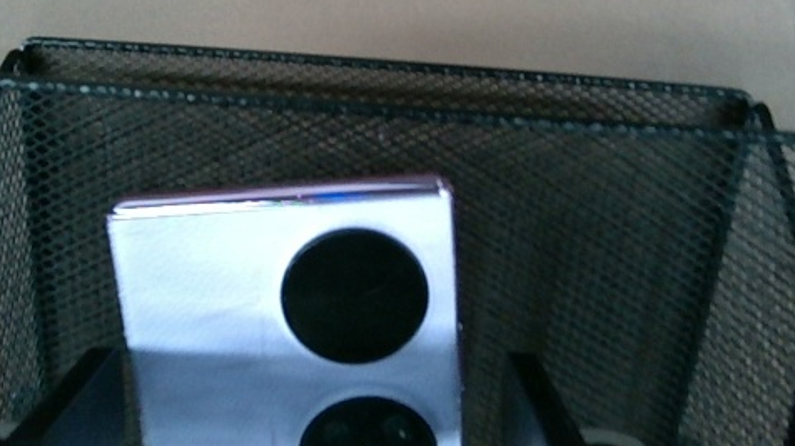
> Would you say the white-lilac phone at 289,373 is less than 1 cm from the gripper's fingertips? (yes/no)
No.
